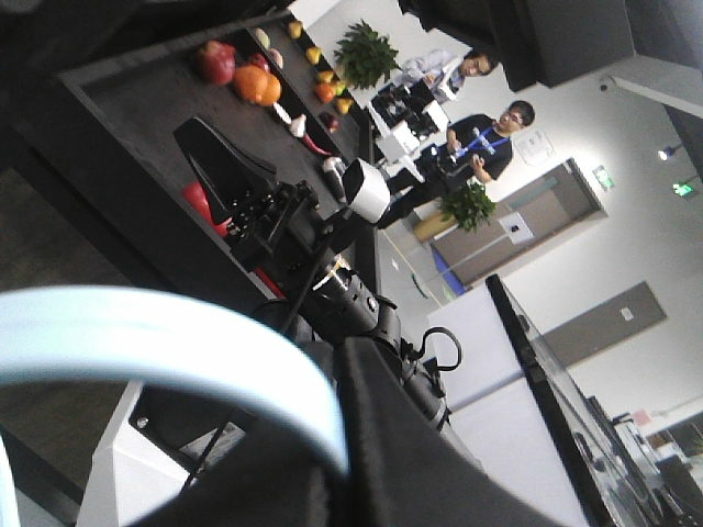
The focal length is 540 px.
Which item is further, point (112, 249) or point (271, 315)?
point (112, 249)

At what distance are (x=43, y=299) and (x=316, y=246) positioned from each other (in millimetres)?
378

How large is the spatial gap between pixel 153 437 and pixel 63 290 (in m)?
0.58

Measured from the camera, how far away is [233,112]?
1.52 m

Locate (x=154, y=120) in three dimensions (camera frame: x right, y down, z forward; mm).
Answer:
(-371, -237, 1086)

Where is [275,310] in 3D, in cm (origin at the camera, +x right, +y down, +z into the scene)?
(-6.0, 6.6, 49.8)

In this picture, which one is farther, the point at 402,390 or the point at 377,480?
the point at 402,390

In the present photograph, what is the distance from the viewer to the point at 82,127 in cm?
78.5

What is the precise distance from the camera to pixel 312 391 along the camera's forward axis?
85 millimetres

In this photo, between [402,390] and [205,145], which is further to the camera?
[205,145]

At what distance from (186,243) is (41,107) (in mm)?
280

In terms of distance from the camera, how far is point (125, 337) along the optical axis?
0.06m

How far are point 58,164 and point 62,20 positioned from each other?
203 mm

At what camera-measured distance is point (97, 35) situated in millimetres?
797

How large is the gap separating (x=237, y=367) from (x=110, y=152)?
805mm

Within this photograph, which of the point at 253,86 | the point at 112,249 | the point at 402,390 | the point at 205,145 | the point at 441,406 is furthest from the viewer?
the point at 253,86

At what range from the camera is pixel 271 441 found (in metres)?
0.08

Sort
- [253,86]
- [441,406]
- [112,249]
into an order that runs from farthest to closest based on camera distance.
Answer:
[253,86]
[112,249]
[441,406]

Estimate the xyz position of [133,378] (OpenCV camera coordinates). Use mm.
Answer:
(-23, 16, 61)

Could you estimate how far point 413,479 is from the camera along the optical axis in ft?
0.22

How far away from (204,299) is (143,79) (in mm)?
565

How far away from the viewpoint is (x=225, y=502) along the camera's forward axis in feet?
0.20

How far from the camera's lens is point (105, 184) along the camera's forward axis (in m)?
0.81
